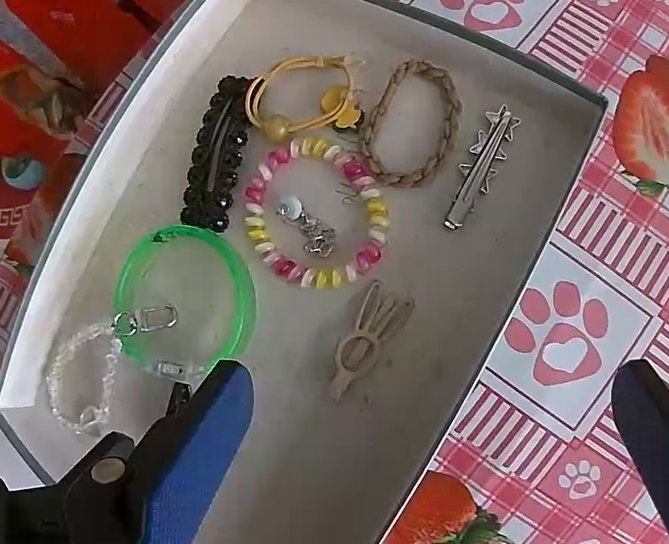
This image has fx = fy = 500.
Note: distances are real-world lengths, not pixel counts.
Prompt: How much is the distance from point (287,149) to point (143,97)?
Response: 88 mm.

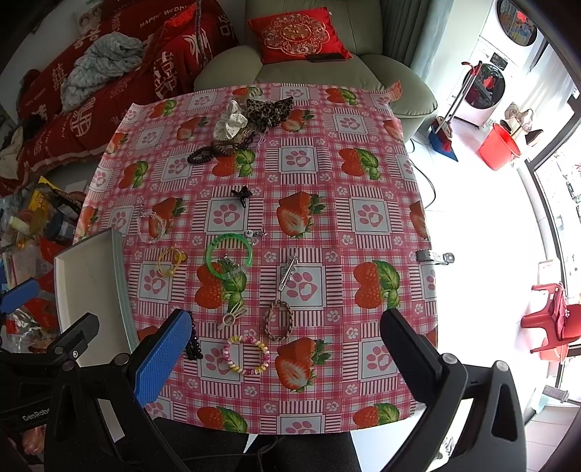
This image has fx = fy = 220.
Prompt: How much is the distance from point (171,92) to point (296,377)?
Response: 1215 mm.

